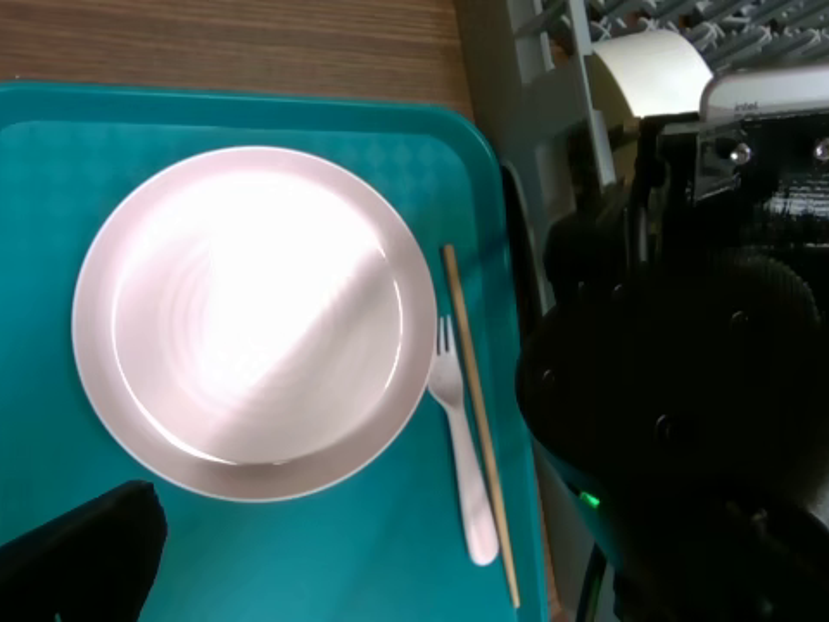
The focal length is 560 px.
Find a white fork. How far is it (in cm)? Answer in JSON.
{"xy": [448, 382], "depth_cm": 34.7}
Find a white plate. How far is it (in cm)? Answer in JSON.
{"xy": [254, 311], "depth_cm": 30.7}
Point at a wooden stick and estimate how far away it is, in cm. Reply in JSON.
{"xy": [448, 251], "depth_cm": 35.5}
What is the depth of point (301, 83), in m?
0.334
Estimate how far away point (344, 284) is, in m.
0.327
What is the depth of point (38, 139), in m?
0.275
